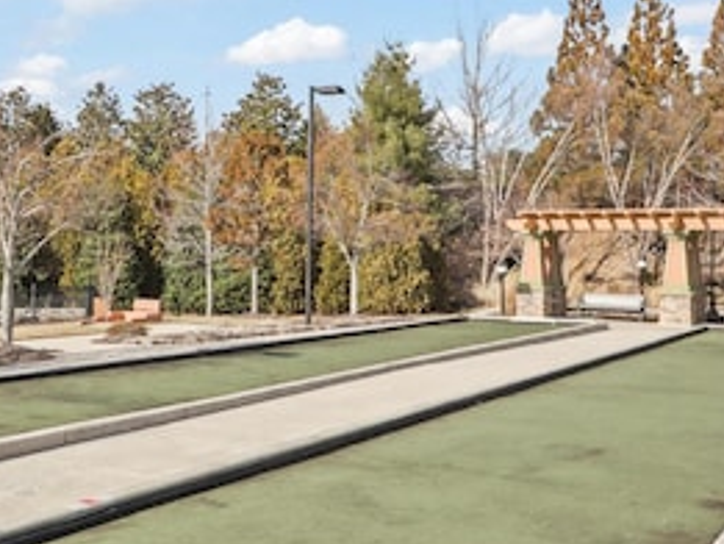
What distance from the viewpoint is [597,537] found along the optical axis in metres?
7.01

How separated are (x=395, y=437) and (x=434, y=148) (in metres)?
26.5

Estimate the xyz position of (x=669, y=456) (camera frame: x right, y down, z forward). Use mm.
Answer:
(2815, 1698, 9827)

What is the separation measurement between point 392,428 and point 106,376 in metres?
5.10

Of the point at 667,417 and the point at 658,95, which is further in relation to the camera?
the point at 658,95

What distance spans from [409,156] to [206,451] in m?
26.3

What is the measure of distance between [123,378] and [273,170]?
72.9ft

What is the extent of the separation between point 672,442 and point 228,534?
5530 mm

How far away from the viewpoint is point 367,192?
1206 inches

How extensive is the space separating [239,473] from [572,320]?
64.0ft

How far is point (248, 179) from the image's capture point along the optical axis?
3276 centimetres

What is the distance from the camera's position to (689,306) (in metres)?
25.9

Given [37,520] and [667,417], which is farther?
[667,417]

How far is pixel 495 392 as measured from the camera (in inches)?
523

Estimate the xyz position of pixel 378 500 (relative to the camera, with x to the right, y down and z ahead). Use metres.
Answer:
(0.10, 1.72, 7.74)

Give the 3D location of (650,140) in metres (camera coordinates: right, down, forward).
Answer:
(11.10, -5.21, 40.51)

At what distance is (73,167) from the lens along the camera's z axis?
115ft

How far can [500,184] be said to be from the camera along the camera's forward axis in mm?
36979

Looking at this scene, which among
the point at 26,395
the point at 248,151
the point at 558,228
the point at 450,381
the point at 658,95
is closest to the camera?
the point at 26,395

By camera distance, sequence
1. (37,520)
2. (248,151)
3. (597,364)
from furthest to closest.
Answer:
(248,151) → (597,364) → (37,520)

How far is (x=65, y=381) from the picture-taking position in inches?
518

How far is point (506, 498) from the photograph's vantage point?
26.2 feet
